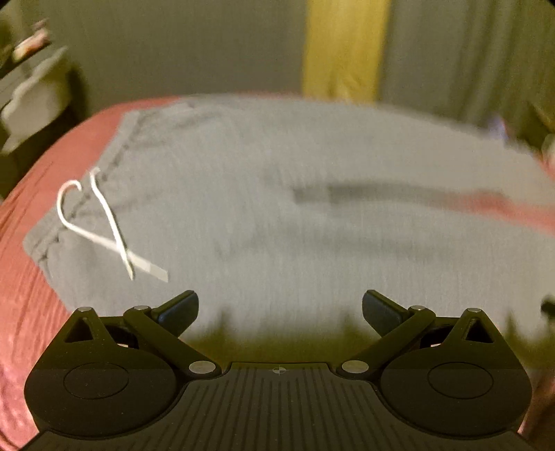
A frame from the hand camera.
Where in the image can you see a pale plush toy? Can't see any pale plush toy
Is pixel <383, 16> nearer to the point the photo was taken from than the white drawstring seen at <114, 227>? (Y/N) N
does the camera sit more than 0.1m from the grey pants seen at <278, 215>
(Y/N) Y
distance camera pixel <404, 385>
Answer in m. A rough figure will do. 0.05m
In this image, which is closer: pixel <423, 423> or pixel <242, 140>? Pixel <423, 423>
